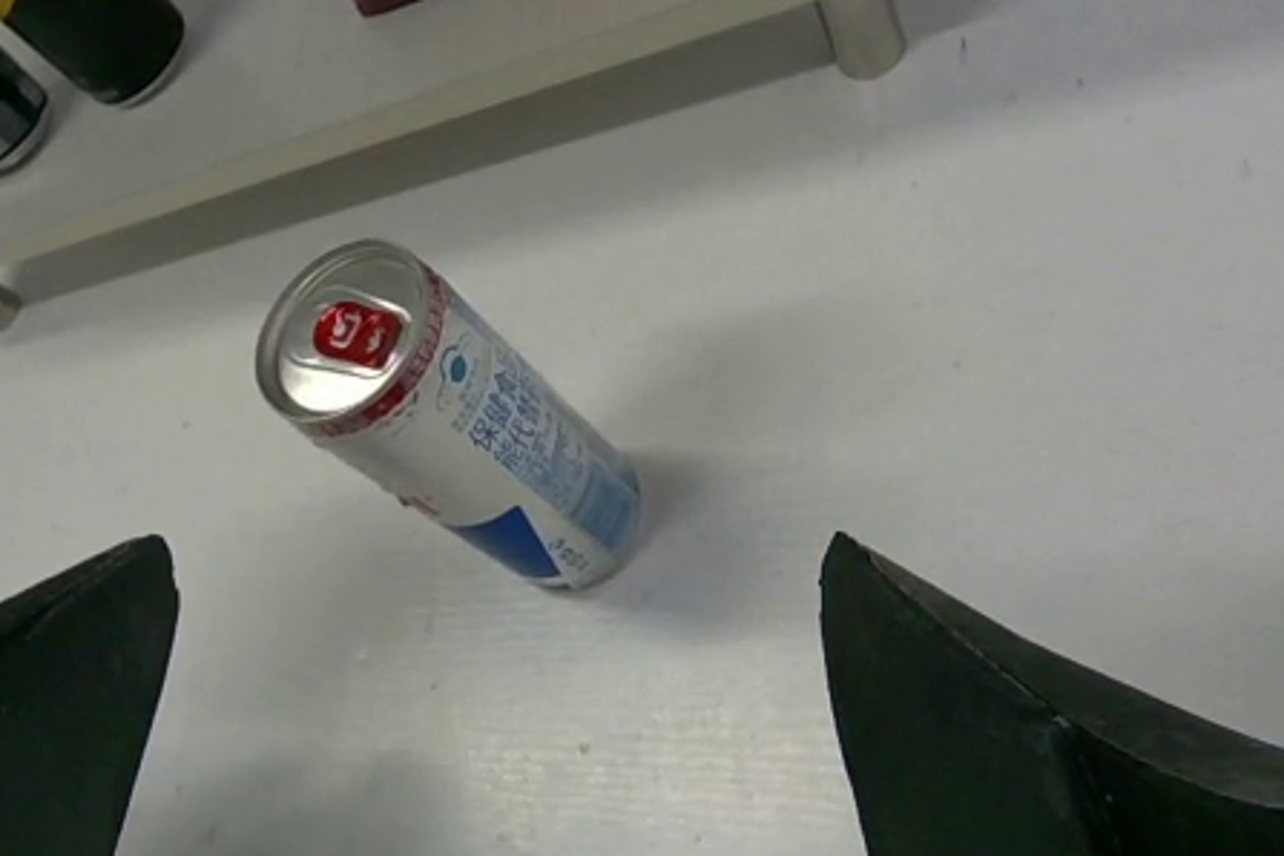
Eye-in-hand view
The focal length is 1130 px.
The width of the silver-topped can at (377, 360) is 4.9 cm.
